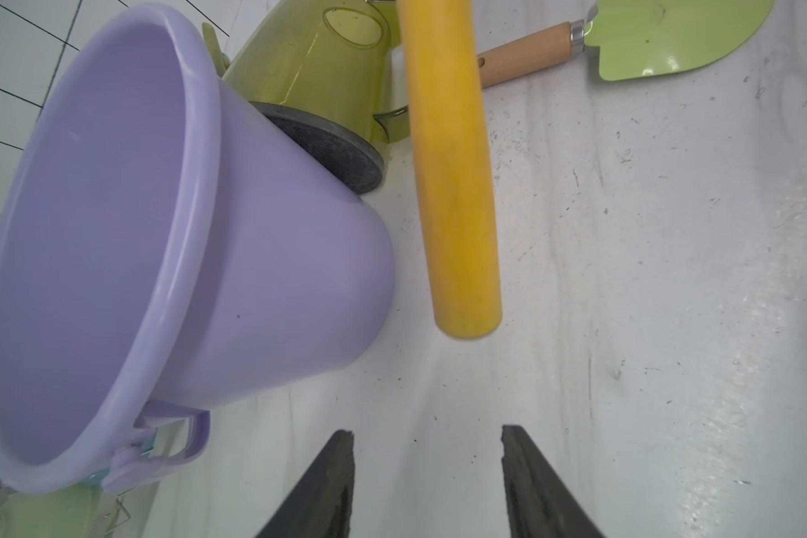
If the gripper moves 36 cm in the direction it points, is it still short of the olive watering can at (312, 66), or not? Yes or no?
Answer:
no
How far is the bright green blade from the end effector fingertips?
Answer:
26.4 cm
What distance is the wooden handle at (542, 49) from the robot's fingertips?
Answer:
24.5 cm
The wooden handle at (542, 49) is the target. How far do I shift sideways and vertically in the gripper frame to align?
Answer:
9.0 cm right / 11.9 cm up
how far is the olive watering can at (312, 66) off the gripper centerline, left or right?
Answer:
7.0 cm left
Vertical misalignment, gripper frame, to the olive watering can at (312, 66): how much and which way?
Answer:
10.9 cm up
